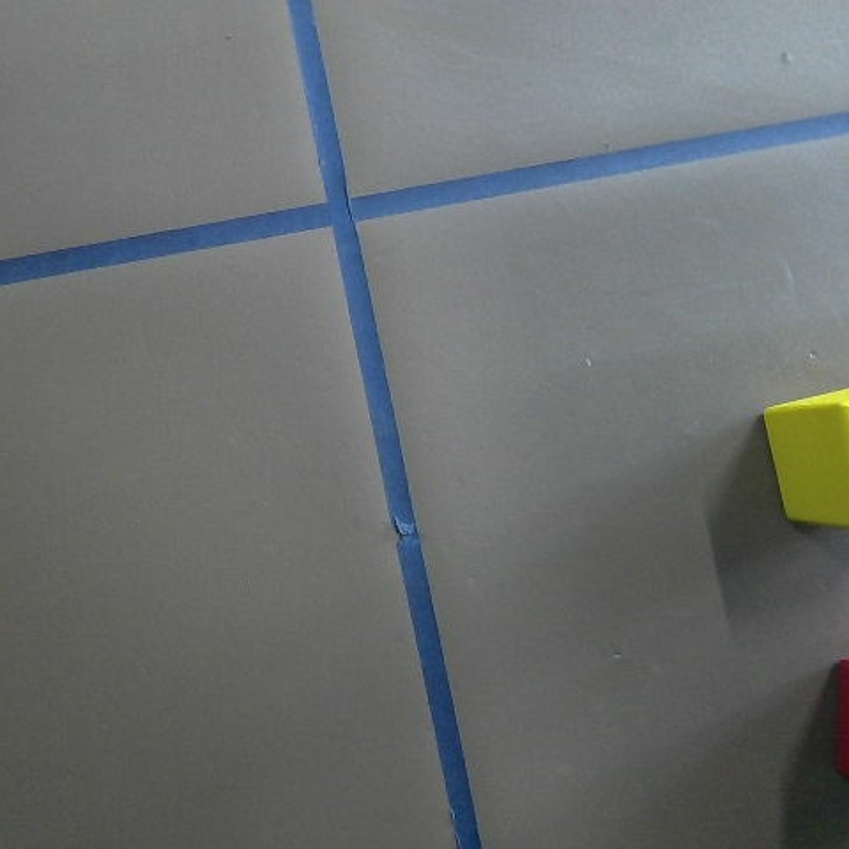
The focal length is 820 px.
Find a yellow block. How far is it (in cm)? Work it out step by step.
Pixel: (828, 441)
Edges: (826, 395), (826, 524)
Apparent span = 524 - 395 = 129 px
Real span ≈ 5.2 cm
Depth = focal length * real span / apparent span = 820 * 5.2 / 129 = 33.1 cm
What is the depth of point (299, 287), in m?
0.34
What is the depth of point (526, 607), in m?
0.34
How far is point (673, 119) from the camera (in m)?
0.35
